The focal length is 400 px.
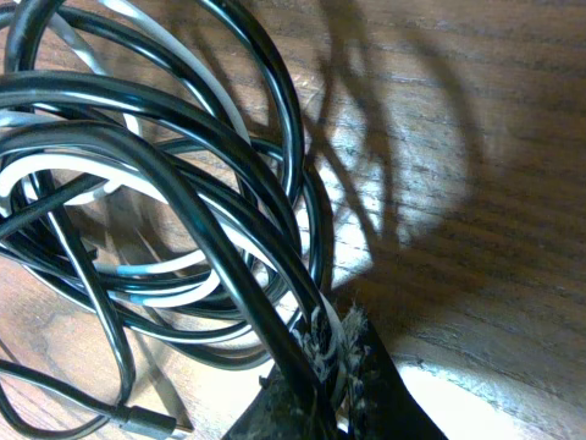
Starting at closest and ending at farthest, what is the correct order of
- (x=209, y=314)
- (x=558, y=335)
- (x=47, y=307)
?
(x=558, y=335)
(x=209, y=314)
(x=47, y=307)

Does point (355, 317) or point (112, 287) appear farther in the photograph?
point (112, 287)

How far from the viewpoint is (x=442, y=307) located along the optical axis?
82 mm

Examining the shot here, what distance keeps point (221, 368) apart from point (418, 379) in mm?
60

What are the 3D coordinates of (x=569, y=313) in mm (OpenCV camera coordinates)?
(52, 18, 70)

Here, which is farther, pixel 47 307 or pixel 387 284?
pixel 47 307

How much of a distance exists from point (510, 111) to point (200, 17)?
0.068 meters

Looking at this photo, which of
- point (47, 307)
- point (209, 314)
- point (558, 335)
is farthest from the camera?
point (47, 307)

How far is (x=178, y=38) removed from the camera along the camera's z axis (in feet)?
0.308

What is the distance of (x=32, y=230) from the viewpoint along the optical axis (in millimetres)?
109

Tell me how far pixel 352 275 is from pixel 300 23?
0.054m

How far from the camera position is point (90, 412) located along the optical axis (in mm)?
175

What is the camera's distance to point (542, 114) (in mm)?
63

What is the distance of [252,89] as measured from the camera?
89mm

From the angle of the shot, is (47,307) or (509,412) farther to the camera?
(47,307)

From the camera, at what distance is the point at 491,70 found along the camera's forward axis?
6.5 centimetres

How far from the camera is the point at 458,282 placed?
7.9cm

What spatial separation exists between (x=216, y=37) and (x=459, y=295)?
77 millimetres

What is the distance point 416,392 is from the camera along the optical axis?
92mm

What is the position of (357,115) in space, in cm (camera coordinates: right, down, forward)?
(1.3, -2.1, 7.9)

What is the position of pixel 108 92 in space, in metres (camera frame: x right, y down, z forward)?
(-0.033, -0.023, 0.073)

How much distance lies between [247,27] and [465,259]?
64 millimetres

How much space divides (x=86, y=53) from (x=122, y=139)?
0.051 m
